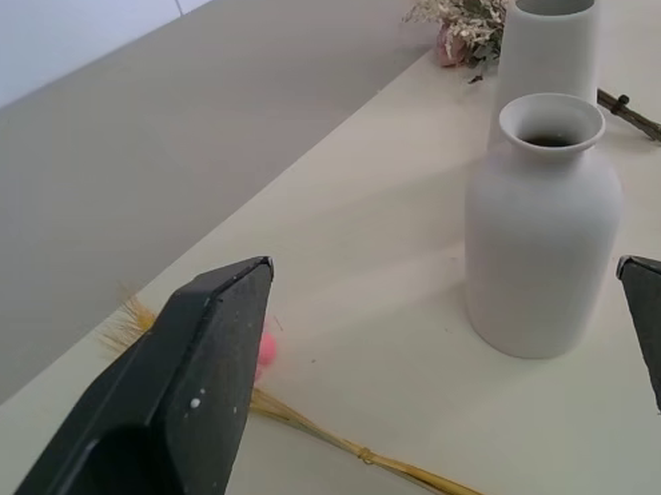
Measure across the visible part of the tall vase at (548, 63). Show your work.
True span ≈ 6.1 cm
Edge pixels: (500, 59), (595, 67)
Apparent span = √((595 − 500)² + (67 − 59)²) = 95 px
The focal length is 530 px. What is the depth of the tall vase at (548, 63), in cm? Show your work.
Distance from the camera = focal length × true span / apparent span = 530 × 6.1 / 95 = 34.0 cm
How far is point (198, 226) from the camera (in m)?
0.432
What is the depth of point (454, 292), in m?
0.347
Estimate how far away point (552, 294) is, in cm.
26.7
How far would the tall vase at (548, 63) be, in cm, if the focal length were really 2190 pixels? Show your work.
Distance from the camera = focal length × true span / apparent span = 2190 × 6.1 / 95 = 140.6 cm
